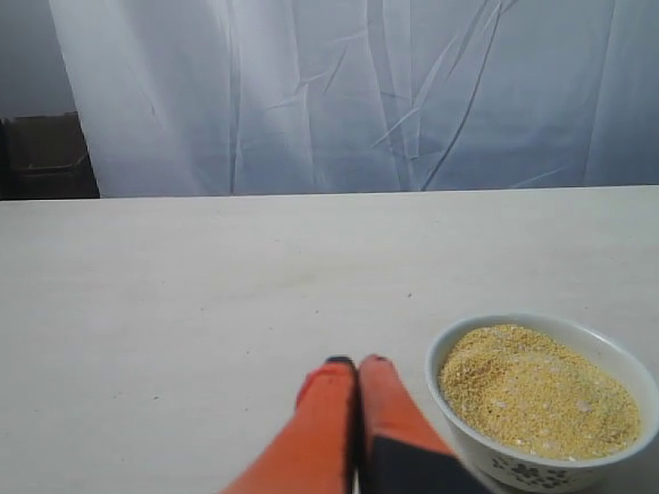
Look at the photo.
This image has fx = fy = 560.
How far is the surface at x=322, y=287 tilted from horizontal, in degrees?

0 deg

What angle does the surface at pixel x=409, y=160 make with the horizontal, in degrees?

87 deg

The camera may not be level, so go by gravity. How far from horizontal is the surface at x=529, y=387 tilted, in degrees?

16 deg

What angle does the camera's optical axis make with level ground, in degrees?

29 deg

